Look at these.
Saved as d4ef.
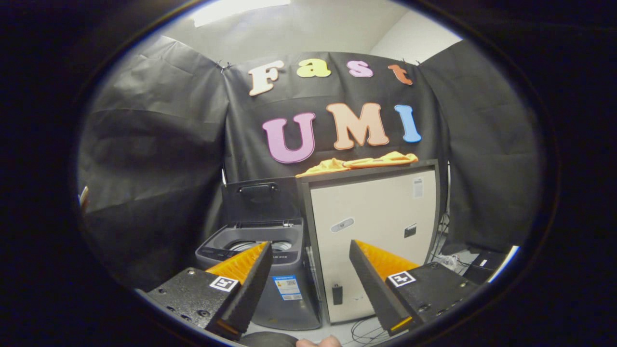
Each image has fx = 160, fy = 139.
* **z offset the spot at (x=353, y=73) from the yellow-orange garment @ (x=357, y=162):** 56 centimeters
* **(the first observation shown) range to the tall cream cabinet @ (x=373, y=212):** 32 centimeters
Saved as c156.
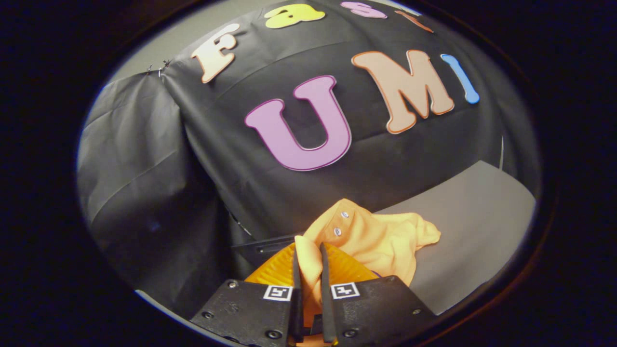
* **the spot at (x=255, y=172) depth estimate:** 58 centimeters
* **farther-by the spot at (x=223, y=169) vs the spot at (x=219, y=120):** 9 centimeters
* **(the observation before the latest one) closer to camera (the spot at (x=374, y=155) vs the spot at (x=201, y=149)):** the spot at (x=201, y=149)
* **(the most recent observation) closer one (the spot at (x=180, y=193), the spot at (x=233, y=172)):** the spot at (x=180, y=193)
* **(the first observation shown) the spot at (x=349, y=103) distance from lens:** 90 centimeters
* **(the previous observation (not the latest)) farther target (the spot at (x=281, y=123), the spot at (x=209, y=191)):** the spot at (x=281, y=123)
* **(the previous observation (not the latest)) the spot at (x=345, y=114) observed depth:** 90 centimeters
